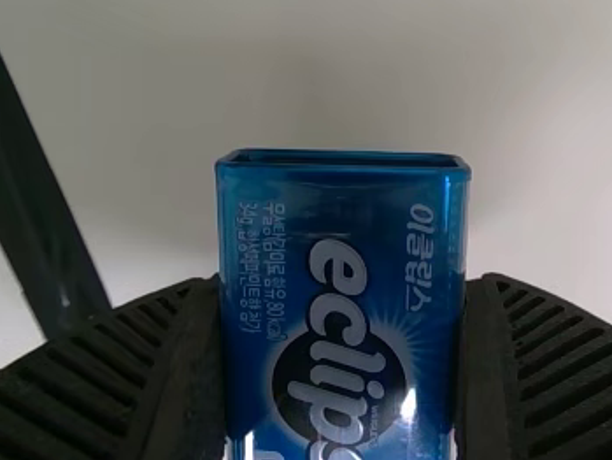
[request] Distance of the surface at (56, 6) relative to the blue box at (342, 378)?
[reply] 4.3 inches
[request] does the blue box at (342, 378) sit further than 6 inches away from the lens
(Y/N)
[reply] N
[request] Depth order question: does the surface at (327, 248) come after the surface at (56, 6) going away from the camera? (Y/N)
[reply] N
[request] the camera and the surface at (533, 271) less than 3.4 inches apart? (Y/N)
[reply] N
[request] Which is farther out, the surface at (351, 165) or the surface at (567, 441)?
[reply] the surface at (351, 165)
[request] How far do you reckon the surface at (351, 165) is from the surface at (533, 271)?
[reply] 3.3 inches
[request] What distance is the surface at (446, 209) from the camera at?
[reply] 4.0 inches
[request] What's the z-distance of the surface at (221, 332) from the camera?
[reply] 4.3 inches
